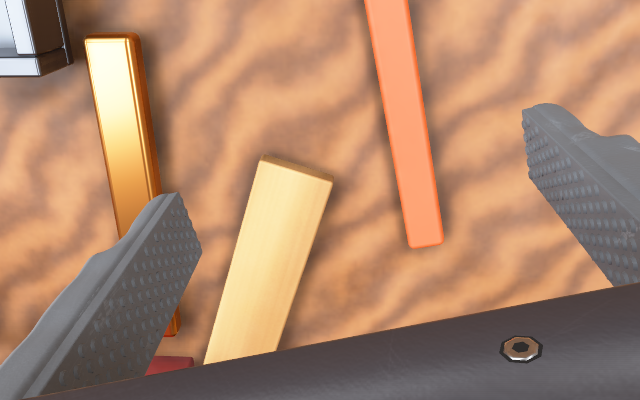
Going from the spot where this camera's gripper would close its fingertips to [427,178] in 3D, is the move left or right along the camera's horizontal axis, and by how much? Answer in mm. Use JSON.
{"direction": "right", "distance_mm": 58}

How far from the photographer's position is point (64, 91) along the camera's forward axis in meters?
0.37

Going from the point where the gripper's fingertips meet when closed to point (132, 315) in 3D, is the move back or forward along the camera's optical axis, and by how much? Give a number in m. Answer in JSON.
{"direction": "back", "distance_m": 0.045}

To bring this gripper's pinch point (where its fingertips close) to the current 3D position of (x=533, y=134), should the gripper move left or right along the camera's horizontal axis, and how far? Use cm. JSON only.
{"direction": "right", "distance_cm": 5.1}

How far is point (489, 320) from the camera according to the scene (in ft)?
0.23

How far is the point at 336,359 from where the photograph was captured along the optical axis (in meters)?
0.07

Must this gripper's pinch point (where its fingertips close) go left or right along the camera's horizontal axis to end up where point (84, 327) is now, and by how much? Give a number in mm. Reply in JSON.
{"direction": "left", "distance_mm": 60}

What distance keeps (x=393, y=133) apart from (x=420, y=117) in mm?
19

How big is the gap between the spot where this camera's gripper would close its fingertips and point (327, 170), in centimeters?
19.4

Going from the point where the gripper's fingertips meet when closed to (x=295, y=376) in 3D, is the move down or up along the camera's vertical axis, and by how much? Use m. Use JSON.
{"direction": "down", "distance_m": 0.027}

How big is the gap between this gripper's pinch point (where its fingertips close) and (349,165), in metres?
0.19

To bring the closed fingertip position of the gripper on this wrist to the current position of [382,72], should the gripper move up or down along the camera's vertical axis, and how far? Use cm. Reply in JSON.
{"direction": "up", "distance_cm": 7.0}

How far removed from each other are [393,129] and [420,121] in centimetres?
1.7

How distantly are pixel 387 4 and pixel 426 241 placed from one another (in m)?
0.15

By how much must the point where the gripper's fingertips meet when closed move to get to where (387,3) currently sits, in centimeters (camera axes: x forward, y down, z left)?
(13.4, -10.5, -2.8)

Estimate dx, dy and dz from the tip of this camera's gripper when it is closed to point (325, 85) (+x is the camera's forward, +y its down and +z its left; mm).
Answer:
(170, -67, 7)

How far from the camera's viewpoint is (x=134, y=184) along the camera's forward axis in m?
0.37

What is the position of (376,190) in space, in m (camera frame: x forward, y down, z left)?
(0.382, -0.006, -0.038)

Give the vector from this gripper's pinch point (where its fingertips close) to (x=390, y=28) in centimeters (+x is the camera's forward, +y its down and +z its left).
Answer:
(14.0, -9.3, -3.0)

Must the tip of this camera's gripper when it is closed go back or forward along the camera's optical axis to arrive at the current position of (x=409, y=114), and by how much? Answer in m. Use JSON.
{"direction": "forward", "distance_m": 0.160}
